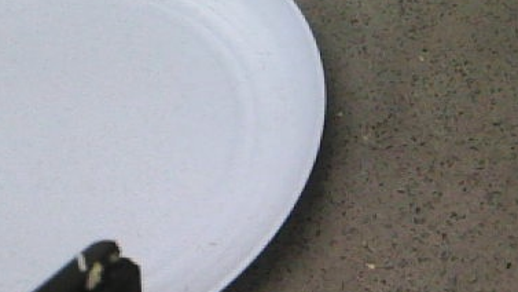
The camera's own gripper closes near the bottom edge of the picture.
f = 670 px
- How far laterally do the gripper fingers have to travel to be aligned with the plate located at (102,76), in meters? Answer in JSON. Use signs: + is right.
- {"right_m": -0.106}
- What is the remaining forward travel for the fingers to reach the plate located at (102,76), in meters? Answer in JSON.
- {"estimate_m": 0.200}
